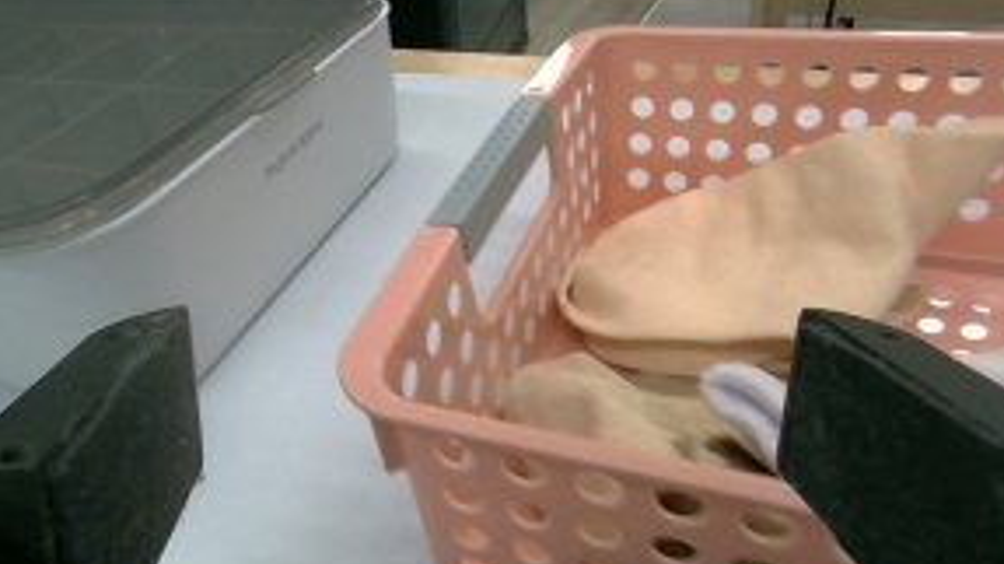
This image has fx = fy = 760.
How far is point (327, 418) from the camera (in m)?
0.264
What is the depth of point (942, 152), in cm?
23.1
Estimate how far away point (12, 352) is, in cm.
26.7
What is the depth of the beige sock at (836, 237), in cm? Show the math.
Actual span ≈ 13.0 cm
Edge pixels: (587, 334), (985, 180)
Span in pixels = √((985 − 587)² + (334 − 180)²) = 427 px
Depth = focal length × actual span / span in pixels = 760 × 13.0 / 427 = 23.1 cm
